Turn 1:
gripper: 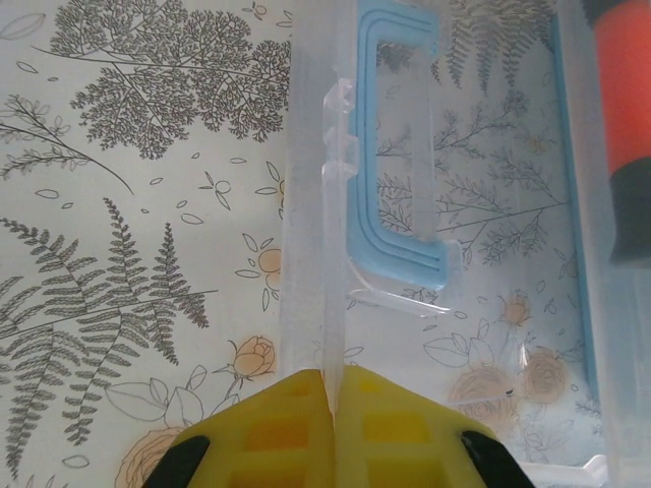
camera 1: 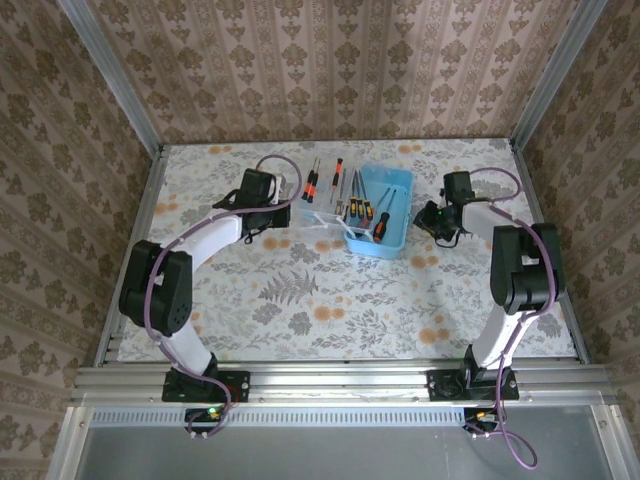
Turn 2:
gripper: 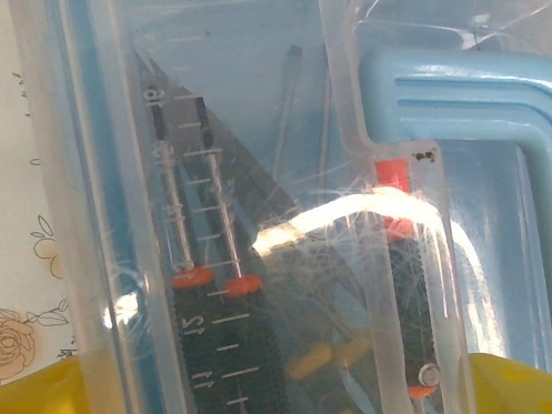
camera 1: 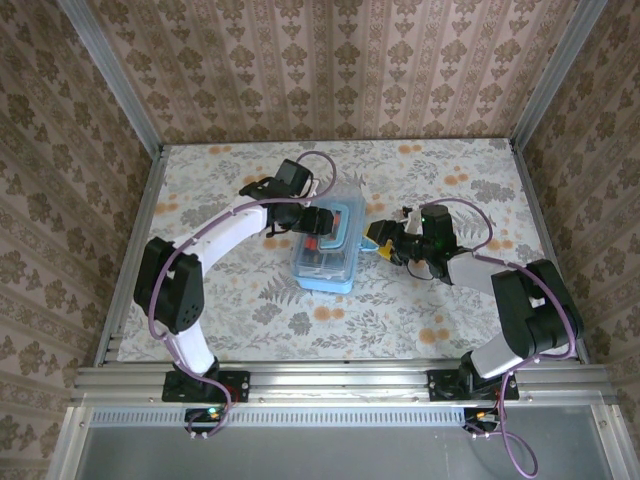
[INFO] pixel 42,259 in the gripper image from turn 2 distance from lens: 186 mm
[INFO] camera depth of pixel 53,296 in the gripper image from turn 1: 162 mm
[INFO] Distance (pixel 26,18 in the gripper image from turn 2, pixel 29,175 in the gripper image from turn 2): 67 mm
